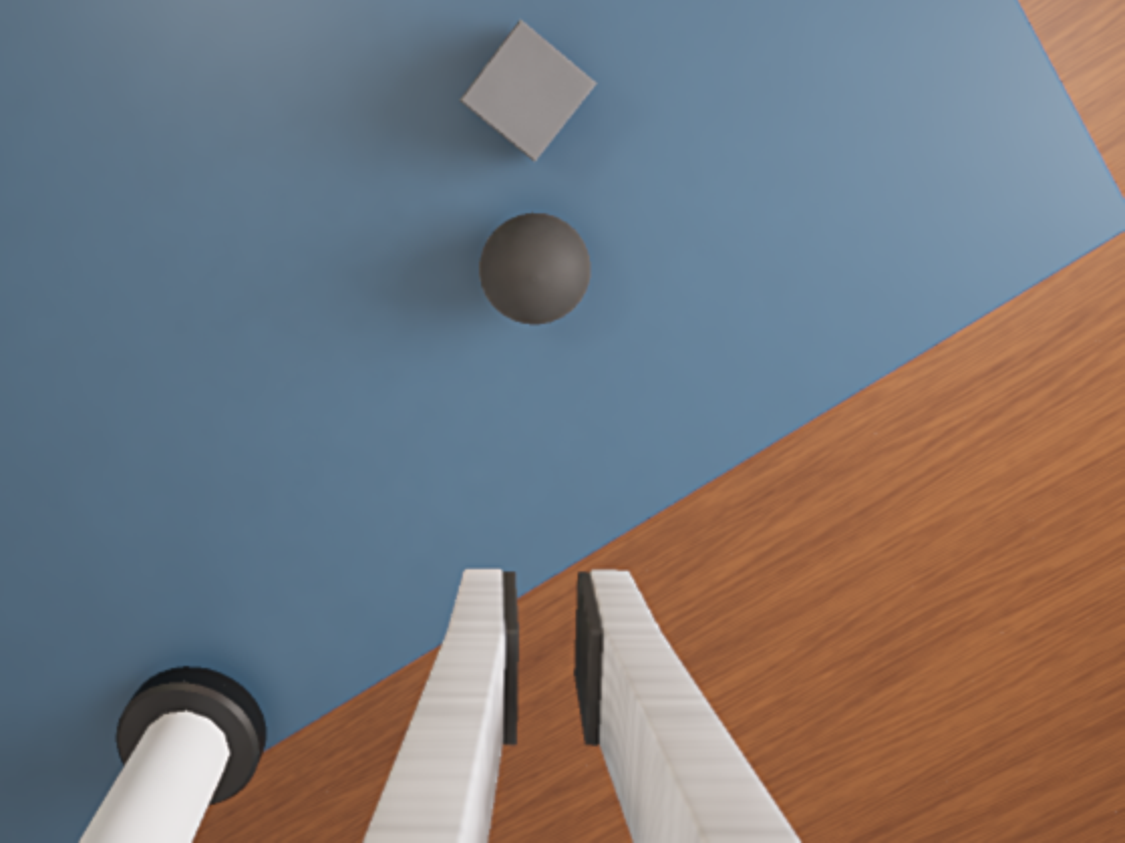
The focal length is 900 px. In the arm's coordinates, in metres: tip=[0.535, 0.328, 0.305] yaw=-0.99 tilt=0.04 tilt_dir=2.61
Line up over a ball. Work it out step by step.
Ball: at (534, 268)
Spot straight below the gripper: (531, 293)
Offset right in the picture ≈ 0.001 m
Offset up in the picture ≈ 0.012 m
Picture right, in the arm's axes = (cos(yaw), sin(yaw)) = (cos(-0.99), sin(-0.99)) = (0.549, -0.836)
Picture up, in the arm's axes = (-sin(yaw), cos(yaw)) = (0.836, 0.549)
Move = offset right × picture right + offset up × picture up = 0.001 × (0.549, -0.836) + 0.012 × (0.836, 0.549) = (0.011, 0.006) m
New position = tip + move = (0.535, 0.328) + (0.011, 0.006) = (0.546, 0.334) m
Distance to move = √(0.011² + 0.006²) = 0.013 m
Lined up before moving (within 0.02 m)? 0.013 < 0.02, so yes
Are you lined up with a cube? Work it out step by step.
Cube: at (528, 91)
Spot straight below the gripper: (531, 293)
Offset right in the picture ≈ -0.004 m
Offset up in the picture ≈ 0.094 m
Picture right, in the arm's axes = (cos(yaw), sin(yaw)) = (cos(-0.99), sin(-0.99)) = (0.549, -0.836)
Picture up, in the arm's axes = (-sin(yaw), cos(yaw)) = (0.836, 0.549)
Move = offset right × picture right + offset up × picture up = -0.004 × (0.549, -0.836) + 0.094 × (0.836, 0.549) = (0.076, 0.055) m
New position = tip + move = (0.535, 0.328) + (0.076, 0.055) = (0.611, 0.383) m
Distance to move = √(0.076² + 0.055²) = 0.094 m
Lined up (within 0.02 m)? 0.094 ≥ 0.02, so no
